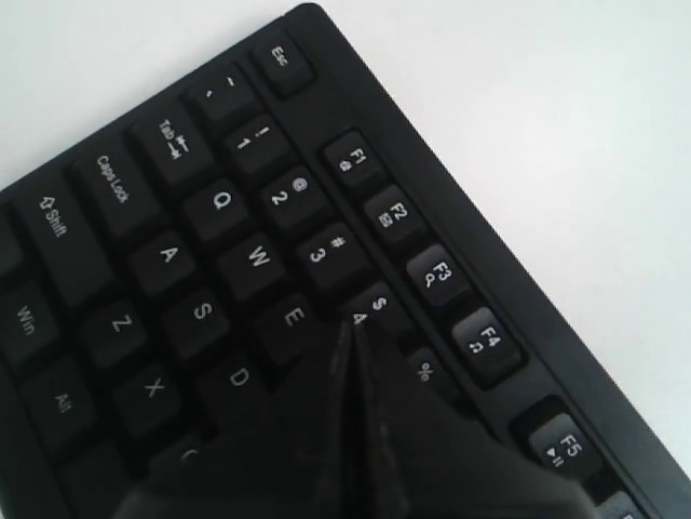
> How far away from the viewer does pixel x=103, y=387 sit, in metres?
0.131 metres
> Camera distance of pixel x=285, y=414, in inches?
3.0 inches
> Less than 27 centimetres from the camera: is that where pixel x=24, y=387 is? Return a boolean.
True
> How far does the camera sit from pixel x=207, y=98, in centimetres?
15.0 centimetres
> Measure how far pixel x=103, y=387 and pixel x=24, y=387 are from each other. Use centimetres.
2.1 centimetres
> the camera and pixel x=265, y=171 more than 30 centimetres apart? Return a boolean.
False
